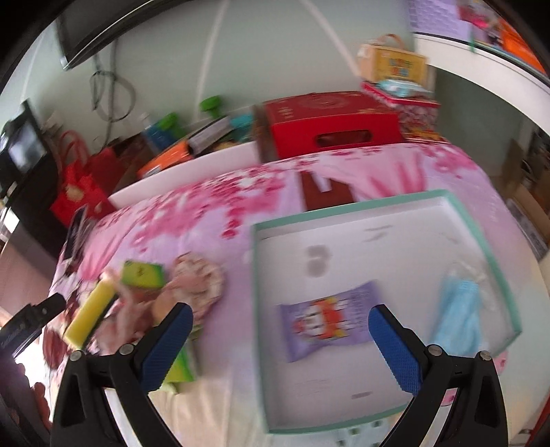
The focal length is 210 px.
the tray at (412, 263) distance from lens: 21.5 cm
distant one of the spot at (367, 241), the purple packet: the spot at (367, 241)
